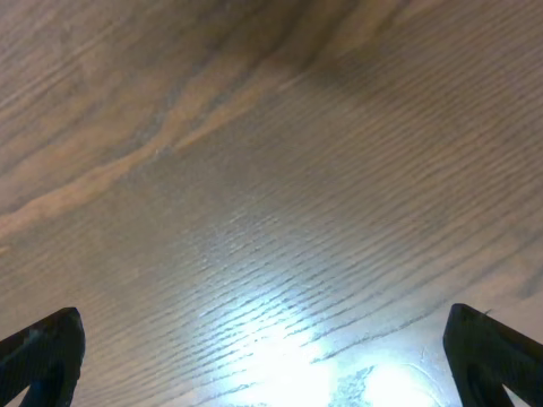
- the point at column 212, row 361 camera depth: 24.6 centimetres
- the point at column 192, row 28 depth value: 22.3 centimetres
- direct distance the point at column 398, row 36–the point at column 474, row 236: 12.6 centimetres
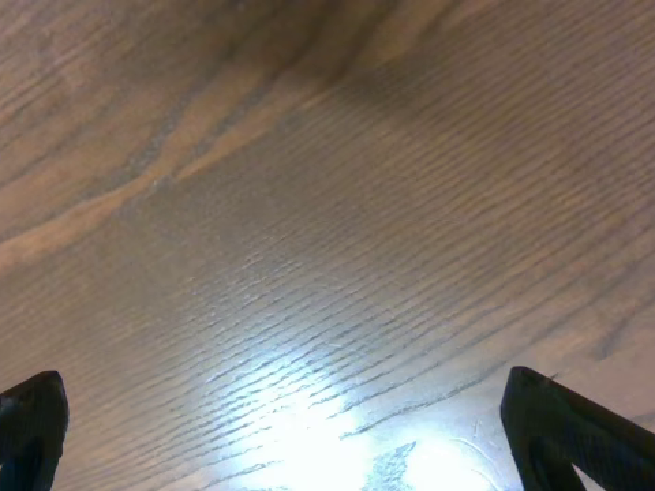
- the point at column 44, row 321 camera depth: 23.7 centimetres
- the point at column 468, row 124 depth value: 22.1 centimetres
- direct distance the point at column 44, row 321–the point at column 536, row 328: 26.5 centimetres
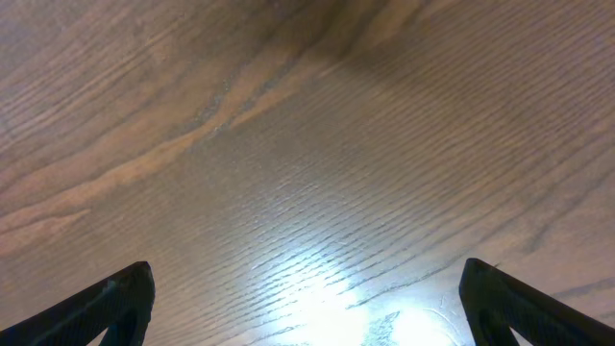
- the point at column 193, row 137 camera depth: 23.8 centimetres
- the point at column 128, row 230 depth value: 25.4 centimetres
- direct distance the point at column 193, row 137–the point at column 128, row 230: 9.6 centimetres
